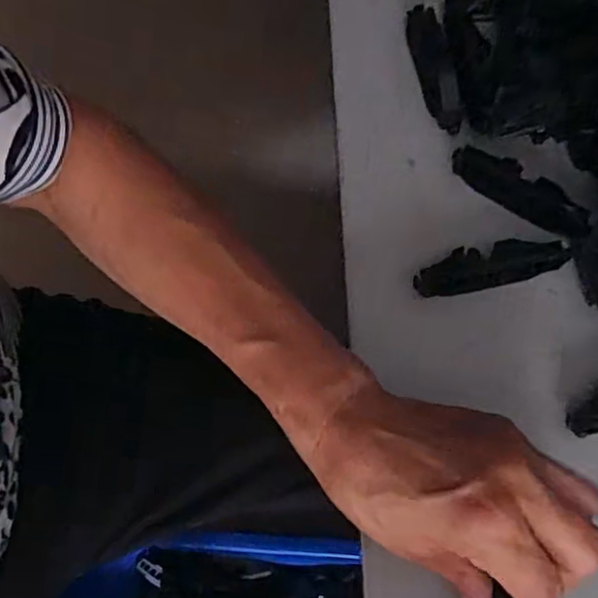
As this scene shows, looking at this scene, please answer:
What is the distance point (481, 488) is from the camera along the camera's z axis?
230 millimetres

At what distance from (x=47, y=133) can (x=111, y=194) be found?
38mm

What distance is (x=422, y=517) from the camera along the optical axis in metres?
0.237

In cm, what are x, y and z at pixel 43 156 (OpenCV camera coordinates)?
(-11.8, -6.5, 30.9)

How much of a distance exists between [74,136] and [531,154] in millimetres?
234

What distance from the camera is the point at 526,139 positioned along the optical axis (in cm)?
35.3

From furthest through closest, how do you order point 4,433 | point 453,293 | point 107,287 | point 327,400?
point 107,287
point 4,433
point 453,293
point 327,400

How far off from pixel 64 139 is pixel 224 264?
0.095 metres

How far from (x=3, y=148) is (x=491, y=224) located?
23.9 centimetres

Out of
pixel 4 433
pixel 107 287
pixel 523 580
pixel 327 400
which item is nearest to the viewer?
pixel 523 580

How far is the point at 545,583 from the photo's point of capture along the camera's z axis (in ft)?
0.753

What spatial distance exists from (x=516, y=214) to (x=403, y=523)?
18.8 centimetres

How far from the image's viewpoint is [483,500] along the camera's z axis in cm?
22.7

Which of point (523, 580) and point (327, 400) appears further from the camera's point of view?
point (327, 400)

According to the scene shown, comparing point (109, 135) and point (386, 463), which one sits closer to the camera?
point (386, 463)

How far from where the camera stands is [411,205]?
359mm

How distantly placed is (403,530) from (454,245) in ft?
0.523

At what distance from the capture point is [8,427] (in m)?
0.415

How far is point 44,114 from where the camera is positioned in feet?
0.981

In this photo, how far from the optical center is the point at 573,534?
0.235m

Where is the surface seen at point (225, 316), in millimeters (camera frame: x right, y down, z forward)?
(-33, 9, 294)

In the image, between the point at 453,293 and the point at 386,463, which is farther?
the point at 453,293

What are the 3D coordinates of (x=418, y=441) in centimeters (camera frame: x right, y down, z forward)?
(4.9, 5.9, 25.4)
